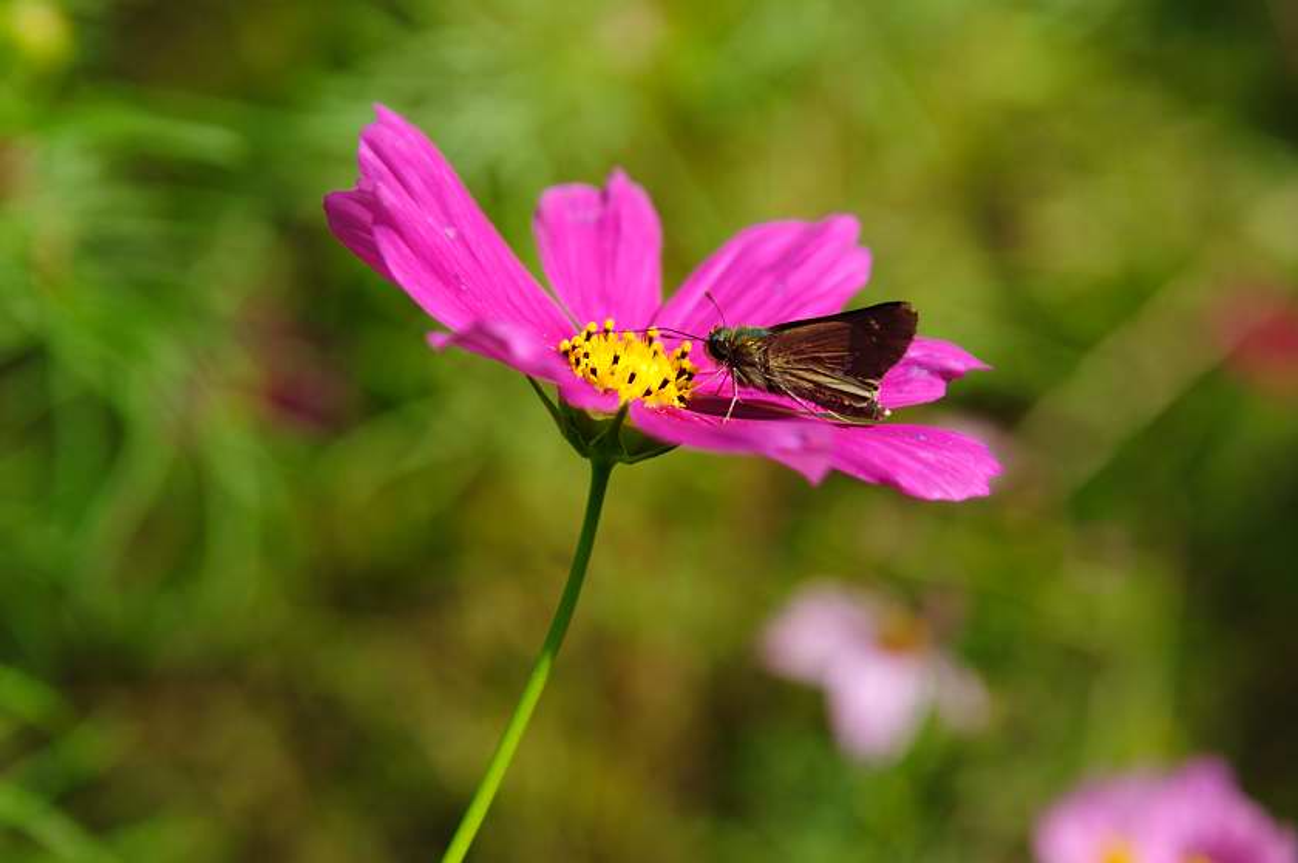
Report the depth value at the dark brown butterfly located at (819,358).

19.7 cm

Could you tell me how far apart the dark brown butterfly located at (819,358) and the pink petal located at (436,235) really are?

3.9 cm

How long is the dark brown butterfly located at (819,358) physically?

1.8 cm

